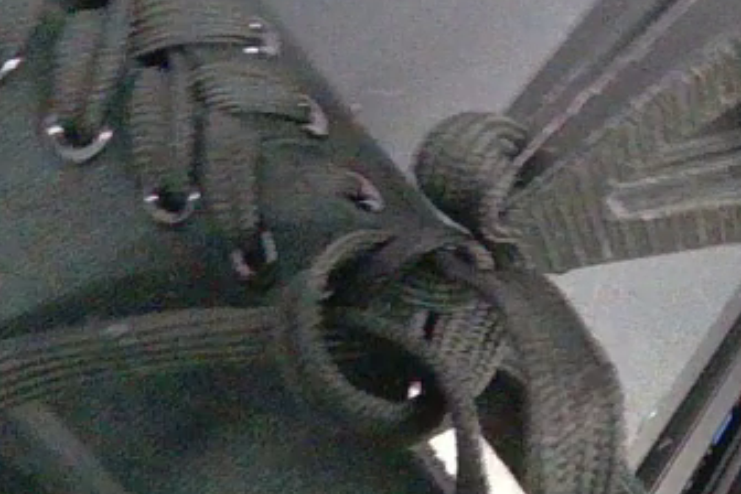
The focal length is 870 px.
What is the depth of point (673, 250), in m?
0.123
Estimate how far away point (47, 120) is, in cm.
12.5
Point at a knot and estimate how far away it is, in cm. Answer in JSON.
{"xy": [470, 155], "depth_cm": 10.2}
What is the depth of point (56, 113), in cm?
12.3
